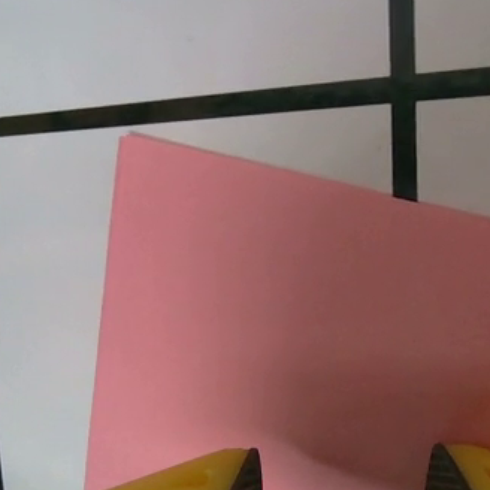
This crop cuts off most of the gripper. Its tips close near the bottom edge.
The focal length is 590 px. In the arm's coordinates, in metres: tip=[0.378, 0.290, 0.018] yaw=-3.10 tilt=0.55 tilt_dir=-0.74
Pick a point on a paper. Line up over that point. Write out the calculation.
Paper: pixel (365, 327)
Going straight down, the gripper lands at: (362, 461)
Offset right in the image ≈ 0.001 m
Offset up in the image ≈ 0.023 m
Image right, in the arm's axes = (cos(yaw), sin(yaw)) = (cos(-3.10), sin(-3.10)) = (-0.999, -0.042)
Image up, in the arm's axes = (-sin(yaw), cos(yaw)) = (0.042, -0.999)
Move = offset right * image right + offset up * image up = 0.001 * (-0.999, -0.042) + 0.023 * (0.042, -0.999) = (0.000, -0.023) m
Target = tip + move = (0.378, 0.290) + (0.000, -0.023) = (0.378, 0.267) m
Length of the move = sqrt(0.000^2 + (-0.023)^2) = 0.023 m
Lined up already (within 0.02 m)? 0.023 >= 0.02, so no
